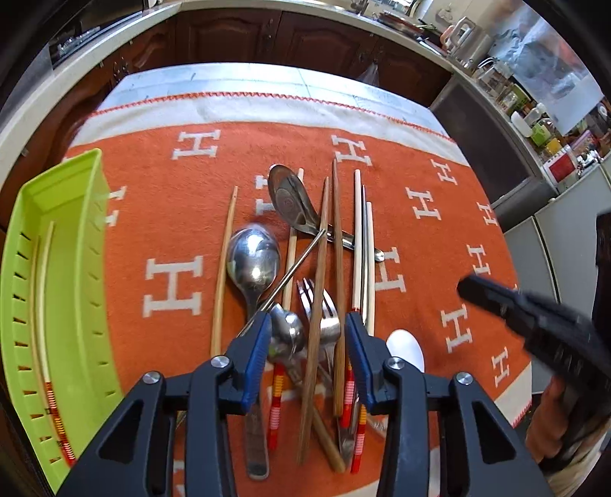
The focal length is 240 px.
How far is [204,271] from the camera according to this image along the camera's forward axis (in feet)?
0.535

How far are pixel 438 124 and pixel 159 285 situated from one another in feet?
1.889

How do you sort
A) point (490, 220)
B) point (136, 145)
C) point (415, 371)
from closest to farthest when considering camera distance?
1. point (415, 371)
2. point (136, 145)
3. point (490, 220)

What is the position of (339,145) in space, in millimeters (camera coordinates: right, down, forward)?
(42, -135, 253)

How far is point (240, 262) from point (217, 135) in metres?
0.152

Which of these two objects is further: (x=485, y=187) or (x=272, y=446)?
(x=485, y=187)

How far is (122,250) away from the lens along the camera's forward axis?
0.148 metres

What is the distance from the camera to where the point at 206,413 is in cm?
5.2

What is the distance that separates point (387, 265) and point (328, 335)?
9.3 cm

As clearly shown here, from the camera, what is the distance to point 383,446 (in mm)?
142

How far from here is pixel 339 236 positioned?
7.61 inches

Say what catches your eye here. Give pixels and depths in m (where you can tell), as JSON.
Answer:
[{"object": "brown chopstick", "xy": [319, 306], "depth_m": 0.158}, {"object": "small spoon", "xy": [286, 333], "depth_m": 0.150}, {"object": "green tray", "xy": [76, 184]}, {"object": "orange cloth", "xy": [439, 237], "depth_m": 0.243}]

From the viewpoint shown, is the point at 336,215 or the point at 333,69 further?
the point at 333,69

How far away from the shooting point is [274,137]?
0.232 meters

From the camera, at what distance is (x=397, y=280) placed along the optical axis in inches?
8.03

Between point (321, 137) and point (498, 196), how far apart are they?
0.717 m

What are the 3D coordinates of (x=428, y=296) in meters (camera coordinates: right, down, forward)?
(0.123, 0.036, 0.207)

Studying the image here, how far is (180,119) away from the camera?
21.2 centimetres
